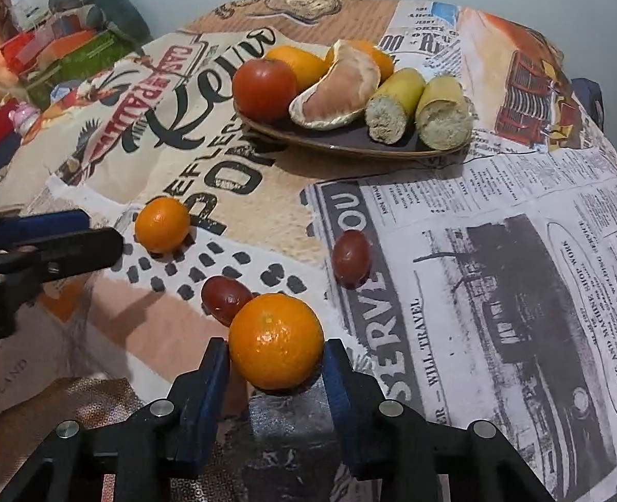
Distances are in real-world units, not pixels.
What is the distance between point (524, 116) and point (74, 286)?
41.3cm

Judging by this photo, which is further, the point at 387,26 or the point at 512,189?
the point at 387,26

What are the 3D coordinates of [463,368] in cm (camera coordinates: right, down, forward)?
(7.3, 5.2, 12.6)

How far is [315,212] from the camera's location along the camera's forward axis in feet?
0.606

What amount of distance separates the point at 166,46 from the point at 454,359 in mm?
507

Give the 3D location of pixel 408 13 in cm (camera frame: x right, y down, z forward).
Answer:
(18.0, -40.0, 40.6)

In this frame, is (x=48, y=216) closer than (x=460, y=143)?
Yes

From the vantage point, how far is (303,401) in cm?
12.0

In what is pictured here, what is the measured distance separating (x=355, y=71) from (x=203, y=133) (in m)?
0.138

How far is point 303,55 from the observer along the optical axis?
0.227 meters

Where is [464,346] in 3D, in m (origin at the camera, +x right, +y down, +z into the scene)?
(0.075, 0.043, 0.133)

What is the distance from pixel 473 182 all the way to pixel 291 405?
0.180m

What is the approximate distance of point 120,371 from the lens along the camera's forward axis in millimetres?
123

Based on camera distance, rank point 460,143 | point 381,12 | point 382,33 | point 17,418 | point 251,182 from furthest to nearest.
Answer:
point 381,12, point 382,33, point 251,182, point 460,143, point 17,418

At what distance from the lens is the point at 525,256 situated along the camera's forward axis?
0.158m

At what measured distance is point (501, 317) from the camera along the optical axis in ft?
0.456

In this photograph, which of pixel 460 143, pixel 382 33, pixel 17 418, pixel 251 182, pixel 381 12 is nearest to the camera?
pixel 17 418

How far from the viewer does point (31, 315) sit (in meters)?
0.142

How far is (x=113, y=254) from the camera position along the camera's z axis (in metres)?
0.121

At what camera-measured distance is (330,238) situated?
0.562 feet

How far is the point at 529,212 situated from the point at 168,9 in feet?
5.212

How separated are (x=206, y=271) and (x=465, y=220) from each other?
15.4cm

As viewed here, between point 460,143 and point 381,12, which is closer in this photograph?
point 460,143
